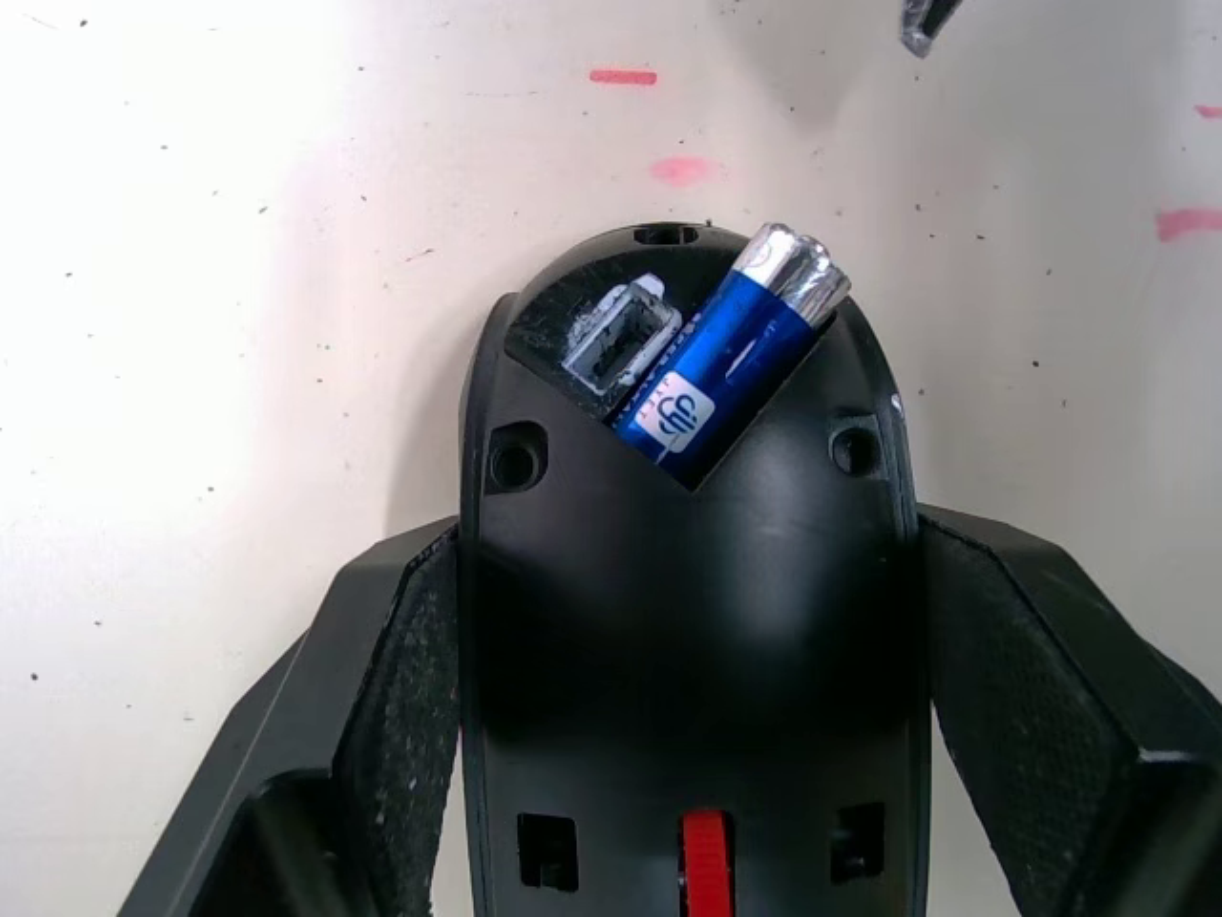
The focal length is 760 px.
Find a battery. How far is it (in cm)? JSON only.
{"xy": [736, 342], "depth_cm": 8.4}
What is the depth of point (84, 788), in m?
0.109
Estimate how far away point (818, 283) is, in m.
0.085
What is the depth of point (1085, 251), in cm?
12.1
